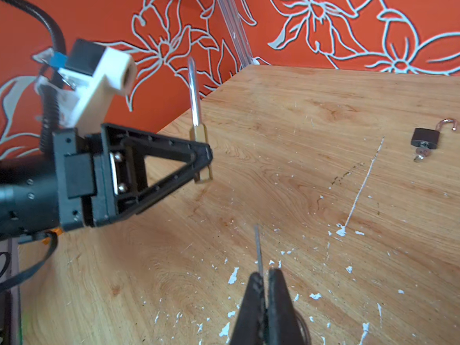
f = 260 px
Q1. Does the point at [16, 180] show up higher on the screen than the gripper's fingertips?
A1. Yes.

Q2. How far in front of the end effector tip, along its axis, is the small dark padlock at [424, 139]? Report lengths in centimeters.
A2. 26.2 cm.

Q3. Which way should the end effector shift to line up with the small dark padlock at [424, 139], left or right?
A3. Right.

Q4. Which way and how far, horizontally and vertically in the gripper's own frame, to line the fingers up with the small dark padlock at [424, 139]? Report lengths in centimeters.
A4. Right by 22.7 cm, then down by 8.5 cm.

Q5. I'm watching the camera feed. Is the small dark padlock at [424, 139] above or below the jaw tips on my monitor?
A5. Above.

